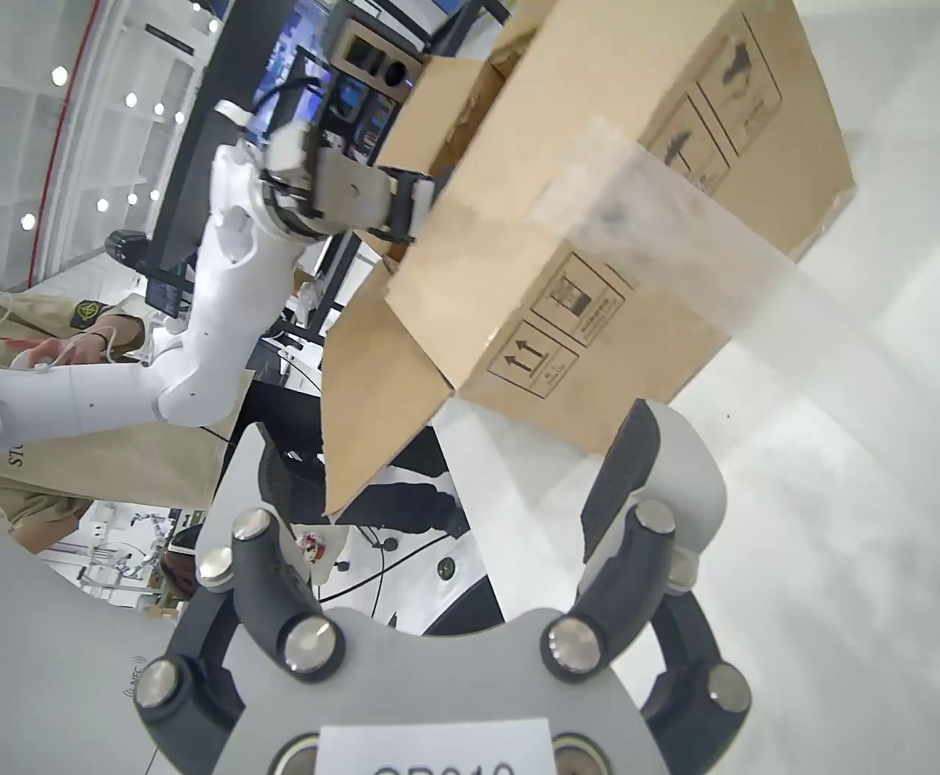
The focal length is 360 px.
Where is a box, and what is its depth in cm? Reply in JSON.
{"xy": [490, 310], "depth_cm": 18.3}
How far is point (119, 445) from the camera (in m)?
0.64
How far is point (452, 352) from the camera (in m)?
0.20
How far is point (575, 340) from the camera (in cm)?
19.5
